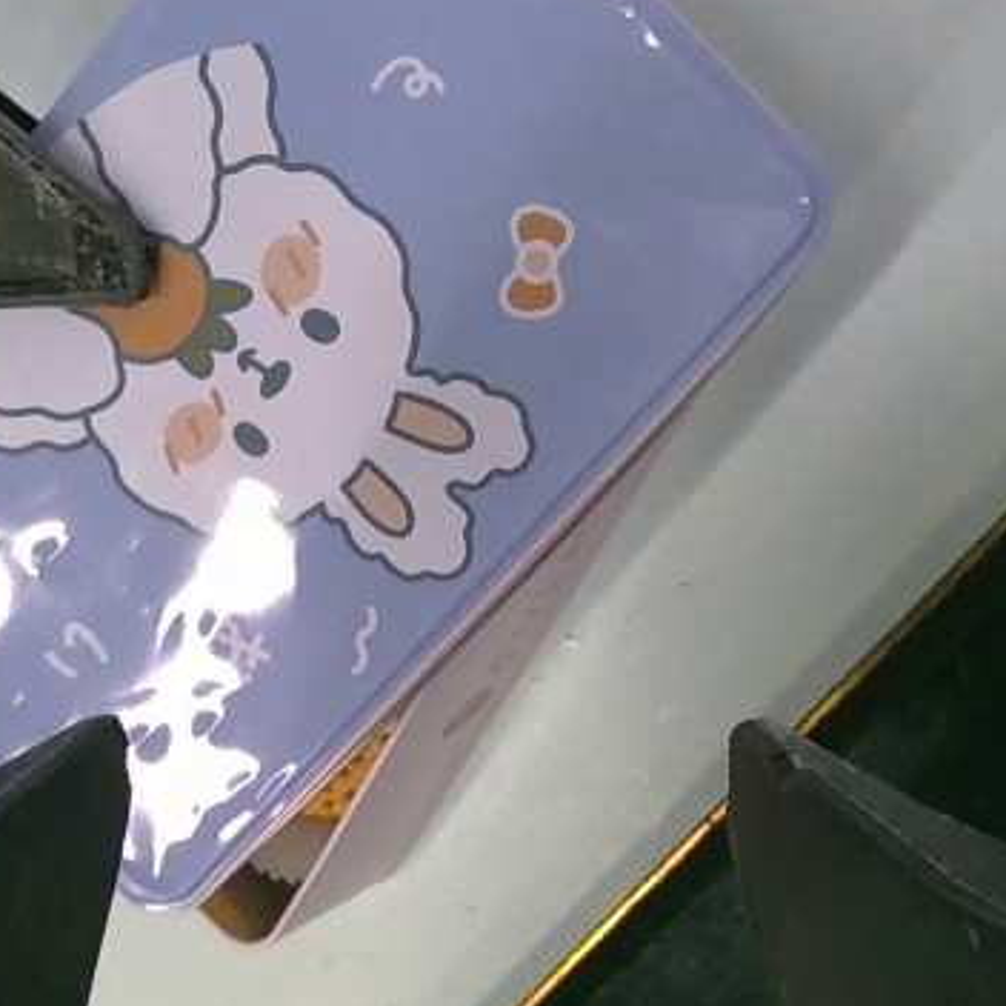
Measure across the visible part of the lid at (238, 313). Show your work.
Real size ≈ 11.4 cm
Endpoints: (41, 136), (523, 570)
Apparent size = √((523 − 41)² + (570 − 136)²) = 649 px
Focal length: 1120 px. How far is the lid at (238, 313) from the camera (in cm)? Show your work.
Distance = focal length × real size / apparent size = 1120 × 11.4 / 649 = 19.7 cm
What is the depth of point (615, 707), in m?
0.26
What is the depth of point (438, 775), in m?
0.27
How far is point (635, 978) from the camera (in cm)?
25.9
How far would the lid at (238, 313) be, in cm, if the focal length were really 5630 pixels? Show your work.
Distance = focal length × real size / apparent size = 5630 × 11.4 / 649 = 98.9 cm
